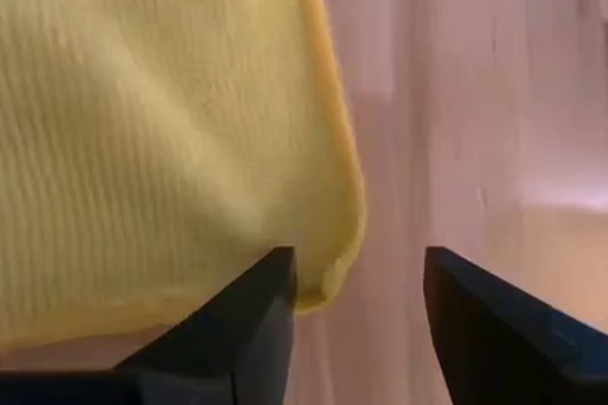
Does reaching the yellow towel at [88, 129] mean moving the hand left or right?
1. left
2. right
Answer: 1
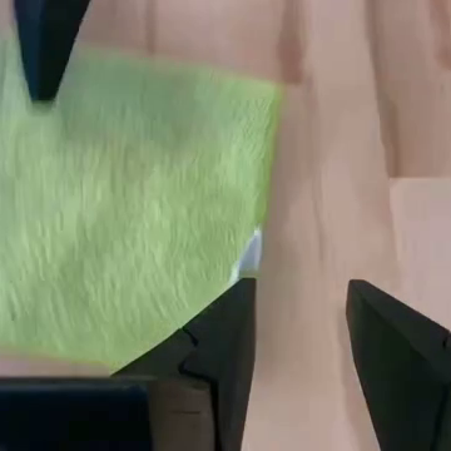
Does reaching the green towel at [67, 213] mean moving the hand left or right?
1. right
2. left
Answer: 2
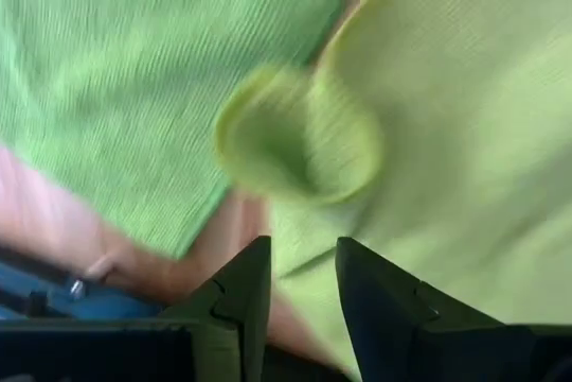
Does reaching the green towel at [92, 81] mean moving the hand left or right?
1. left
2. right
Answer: 1
